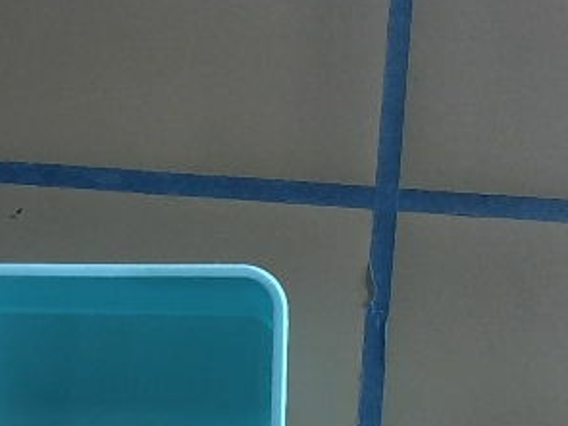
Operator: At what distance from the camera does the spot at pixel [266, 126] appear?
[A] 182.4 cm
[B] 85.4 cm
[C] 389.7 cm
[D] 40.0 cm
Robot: D
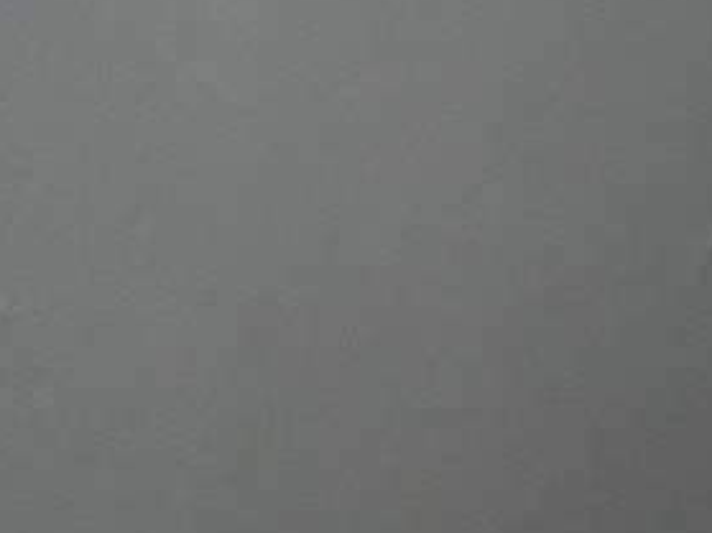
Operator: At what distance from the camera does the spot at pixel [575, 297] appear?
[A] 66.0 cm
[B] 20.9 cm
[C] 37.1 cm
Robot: B
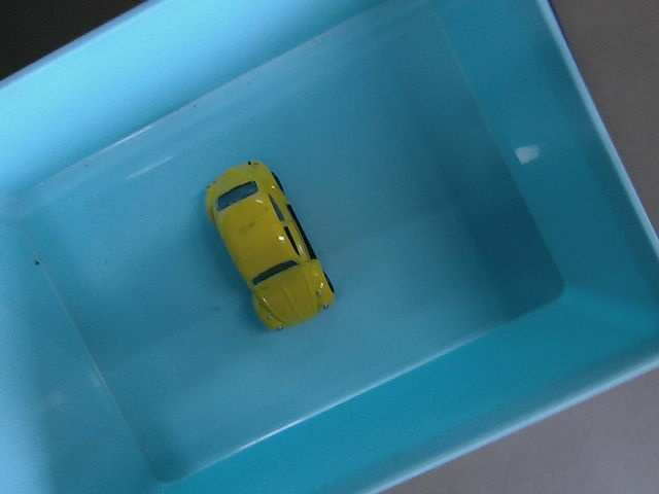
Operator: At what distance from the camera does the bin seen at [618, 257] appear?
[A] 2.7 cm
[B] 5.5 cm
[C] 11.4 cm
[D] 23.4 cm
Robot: D
